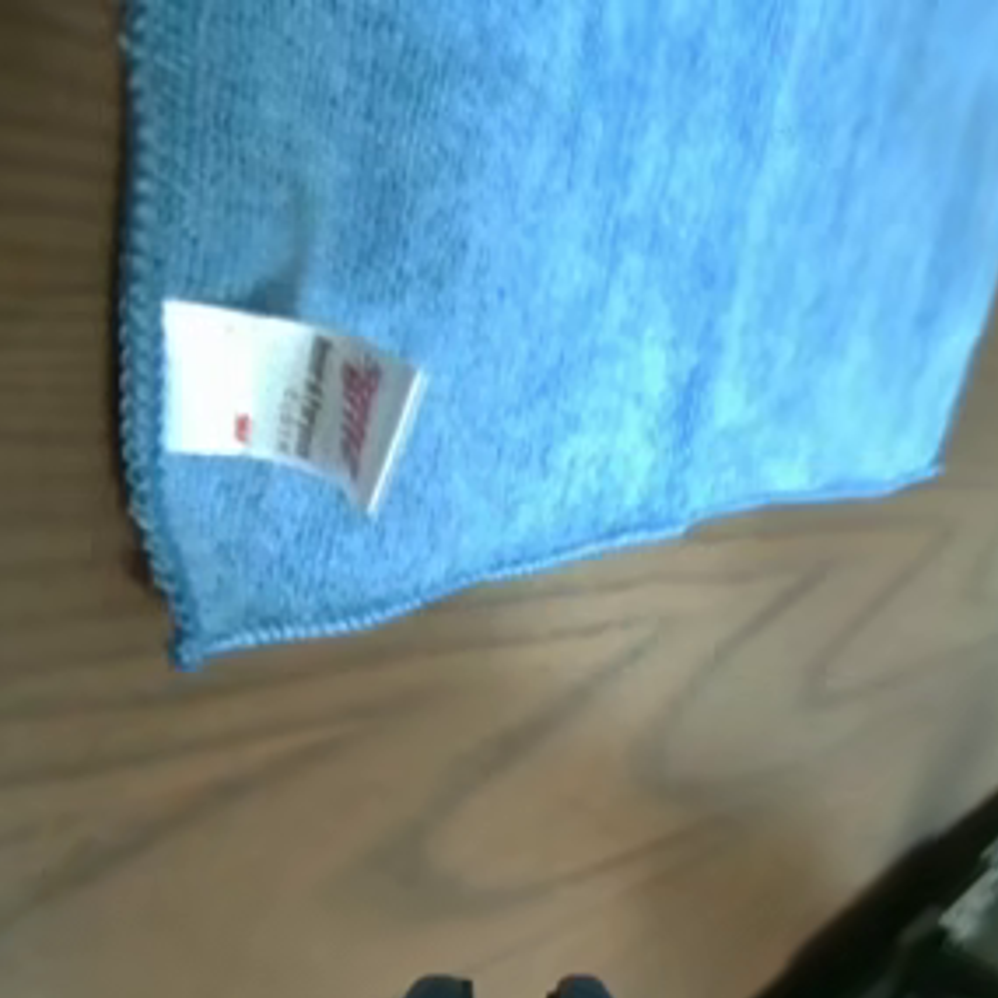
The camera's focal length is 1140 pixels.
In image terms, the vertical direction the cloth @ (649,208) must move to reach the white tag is down.
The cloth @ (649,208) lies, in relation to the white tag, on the right side of it in the image.
